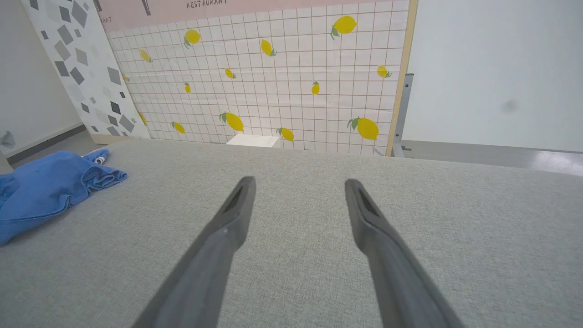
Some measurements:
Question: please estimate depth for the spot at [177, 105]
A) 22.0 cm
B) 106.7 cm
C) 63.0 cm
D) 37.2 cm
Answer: B

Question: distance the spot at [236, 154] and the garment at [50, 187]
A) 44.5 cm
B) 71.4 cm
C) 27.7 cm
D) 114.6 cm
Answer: C

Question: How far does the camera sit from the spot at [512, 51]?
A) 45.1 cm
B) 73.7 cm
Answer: B

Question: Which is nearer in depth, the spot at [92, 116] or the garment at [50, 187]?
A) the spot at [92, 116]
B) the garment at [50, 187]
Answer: B

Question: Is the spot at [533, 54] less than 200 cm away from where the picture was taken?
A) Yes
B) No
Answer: A

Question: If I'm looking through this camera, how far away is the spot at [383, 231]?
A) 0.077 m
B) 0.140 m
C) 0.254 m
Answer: A

